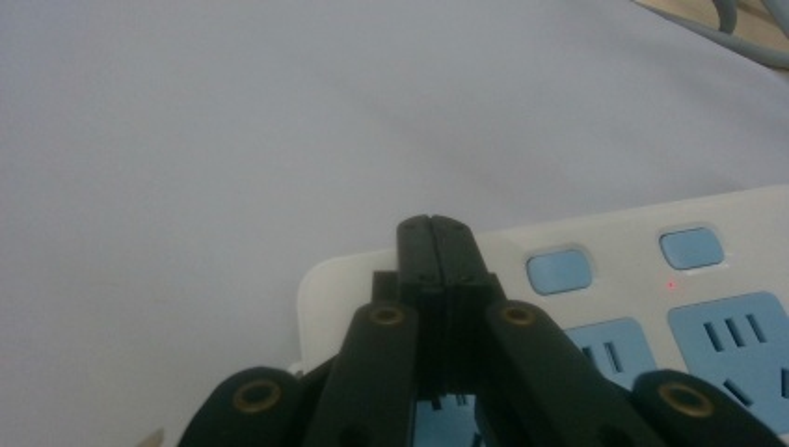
End to end, the blue switch spans about 0.7 inches.
Edge to edge, the blue switch spans 0.5 inches.
In camera coordinates, the white power strip has a depth of 4.5 inches.
The range from the camera to the blue switch is 4.5 inches.
